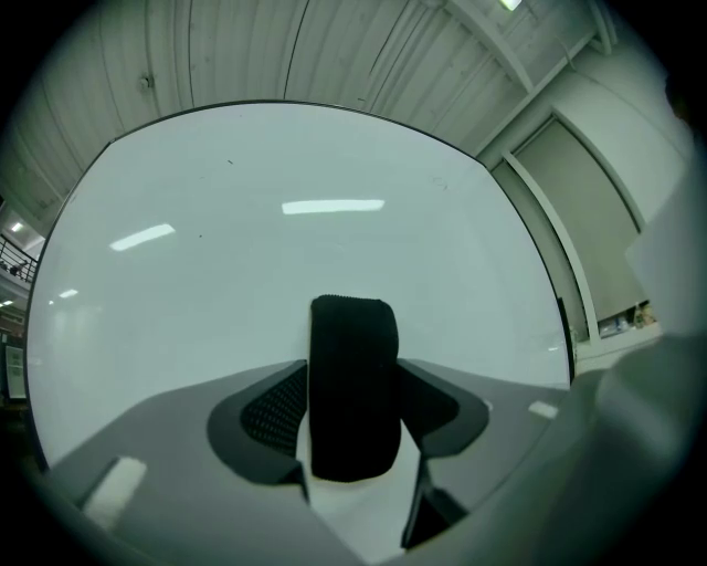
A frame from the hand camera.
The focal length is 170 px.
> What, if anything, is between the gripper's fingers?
A black block, likely a whiteboard eraser
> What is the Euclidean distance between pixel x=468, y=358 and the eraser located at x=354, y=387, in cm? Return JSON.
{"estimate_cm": 12.7}
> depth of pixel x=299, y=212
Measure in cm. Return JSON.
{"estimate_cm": 13.2}
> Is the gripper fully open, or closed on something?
Closed on something
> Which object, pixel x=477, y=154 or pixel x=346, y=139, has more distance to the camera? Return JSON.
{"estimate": "pixel x=477, y=154"}
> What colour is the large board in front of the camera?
The large board is white.
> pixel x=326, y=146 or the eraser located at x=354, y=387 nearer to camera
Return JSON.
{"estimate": "eraser located at x=354, y=387"}
